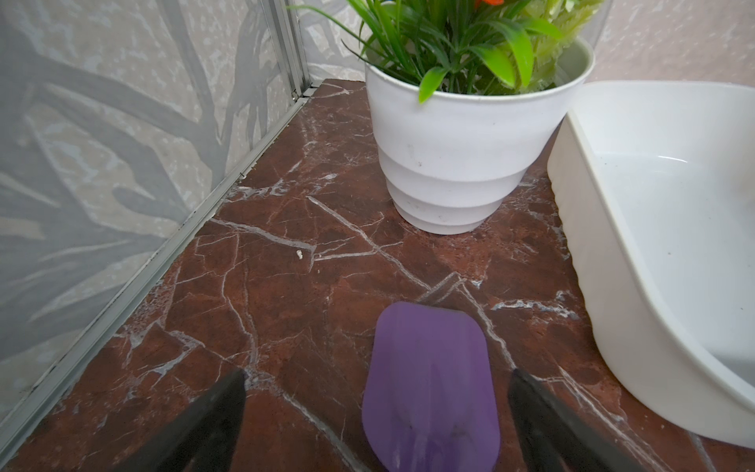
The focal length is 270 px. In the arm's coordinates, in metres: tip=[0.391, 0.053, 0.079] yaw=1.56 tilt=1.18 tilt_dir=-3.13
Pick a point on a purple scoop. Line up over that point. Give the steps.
Purple scoop: pixel (428, 407)
Where the gripper would land: (378, 413)
Offset right in the picture ≈ 0.025 m
Offset up in the picture ≈ 0.002 m
Picture right, in the arm's axes = (cos(yaw), sin(yaw)) = (cos(1.56), sin(1.56)) = (0.011, 1.000)
Picture up, in the arm's axes = (-sin(yaw), cos(yaw)) = (-1.000, 0.011)
Move = offset right · picture right + offset up · picture up = 0.025 · (0.011, 1.000) + 0.002 · (-1.000, 0.011) = (-0.002, 0.025) m
Target = tip + move = (0.391, 0.053) + (-0.002, 0.025) = (0.389, 0.078) m
Length of the move = √((-0.002)² + 0.025²) = 0.025 m
Already lined up (within 0.02 m)? 0.025 ≥ 0.02, so no
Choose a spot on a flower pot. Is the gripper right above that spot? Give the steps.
Flower pot: pixel (460, 146)
Where the gripper would land: (378, 413)
Offset right in the picture ≈ 0.047 m
Offset up in the picture ≈ 0.101 m
Picture right, in the arm's axes = (cos(yaw), sin(yaw)) = (cos(1.56), sin(1.56)) = (0.011, 1.000)
Picture up, in the arm's axes = (-sin(yaw), cos(yaw)) = (-1.000, 0.011)
Move = offset right · picture right + offset up · picture up = 0.047 · (0.011, 1.000) + 0.101 · (-1.000, 0.011) = (-0.100, 0.048) m
Target = tip + move = (0.391, 0.053) + (-0.100, 0.048) = (0.291, 0.101) m
Length of the move = √((-0.100)² + 0.048²) = 0.111 m
Lined up (within 0.02 m)? 0.111 ≥ 0.02, so no
